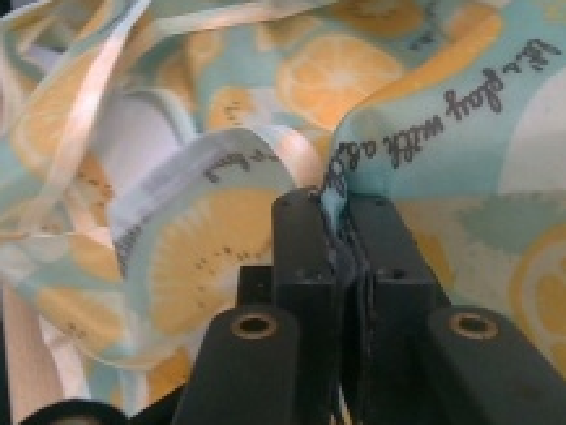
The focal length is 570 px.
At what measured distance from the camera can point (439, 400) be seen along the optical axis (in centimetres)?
6.6

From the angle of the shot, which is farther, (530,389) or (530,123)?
(530,123)

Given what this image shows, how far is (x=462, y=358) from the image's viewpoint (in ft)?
0.21

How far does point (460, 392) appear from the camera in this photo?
0.202ft

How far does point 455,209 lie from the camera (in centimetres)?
10.9

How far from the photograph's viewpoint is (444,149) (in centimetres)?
10.5

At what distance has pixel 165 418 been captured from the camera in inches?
2.57

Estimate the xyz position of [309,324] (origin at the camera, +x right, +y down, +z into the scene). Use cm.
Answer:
(0.4, 1.6, 7.9)

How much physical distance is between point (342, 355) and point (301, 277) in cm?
1.9

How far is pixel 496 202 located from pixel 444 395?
5.1 cm

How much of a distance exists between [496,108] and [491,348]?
0.167 ft

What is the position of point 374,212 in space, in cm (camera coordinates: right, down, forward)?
(1.6, 0.0, 9.8)

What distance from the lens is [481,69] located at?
10.7 centimetres

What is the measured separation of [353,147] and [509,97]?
1.21 inches

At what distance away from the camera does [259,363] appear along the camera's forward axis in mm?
65

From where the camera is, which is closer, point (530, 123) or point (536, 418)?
point (536, 418)

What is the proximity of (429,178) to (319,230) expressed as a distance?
0.094ft

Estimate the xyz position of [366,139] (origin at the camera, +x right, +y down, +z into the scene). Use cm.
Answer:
(1.7, -1.5, 11.4)

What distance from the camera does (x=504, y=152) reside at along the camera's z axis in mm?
100
